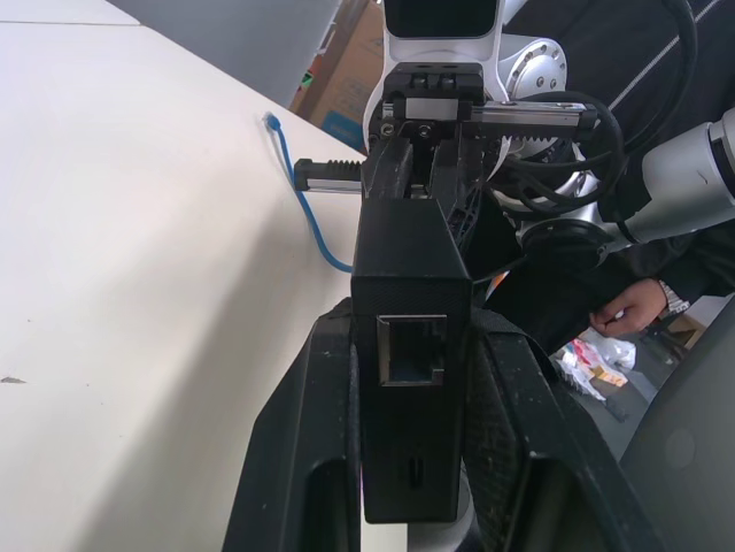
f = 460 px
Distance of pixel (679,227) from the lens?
approx. 0.30 metres
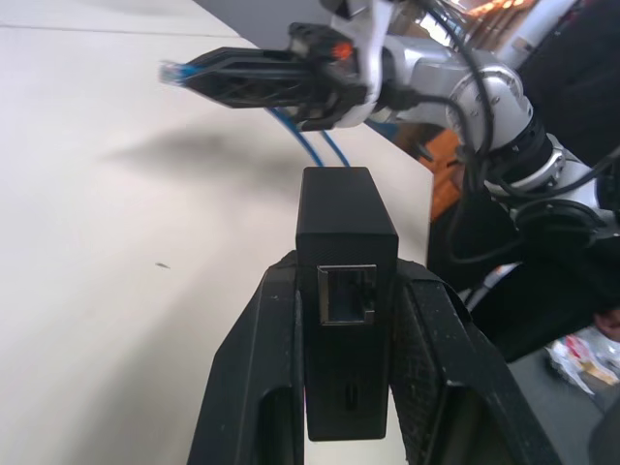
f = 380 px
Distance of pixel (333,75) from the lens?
approx. 0.24 metres
